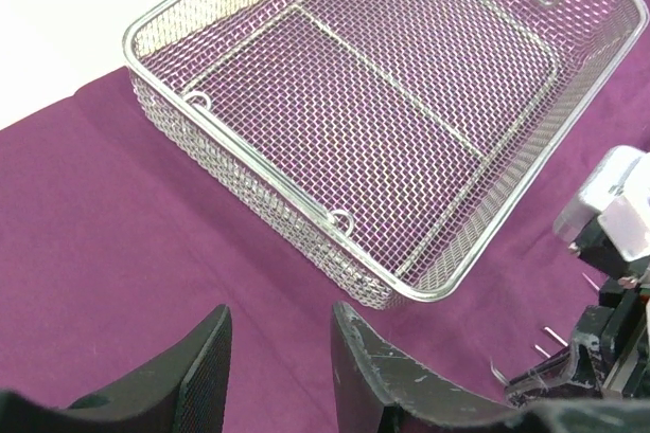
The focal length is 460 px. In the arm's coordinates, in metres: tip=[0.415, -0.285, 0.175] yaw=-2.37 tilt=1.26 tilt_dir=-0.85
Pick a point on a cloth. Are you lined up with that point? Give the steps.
Cloth: at (24, 269)
Going straight down, the gripper lands at: (246, 375)
Error right in the picture ~ -0.142 m
Error up in the picture ~ 0.061 m
Picture right, in the arm's axes = (cos(yaw), sin(yaw)) = (cos(-2.37), sin(-2.37)) = (-0.717, -0.697)
Picture up, in the arm's axes = (-sin(yaw), cos(yaw)) = (0.697, -0.717)
Move = error right * picture right + error up * picture up = -0.142 * (-0.717, -0.697) + 0.061 * (0.697, -0.717) = (0.144, 0.055) m
Goal = tip + move = (0.415, -0.285) + (0.144, 0.055) = (0.559, -0.230) m
Length of the move = sqrt(0.144**2 + 0.055**2) = 0.154 m
Lined up (within 0.02 m)? 0.154 >= 0.02, so no
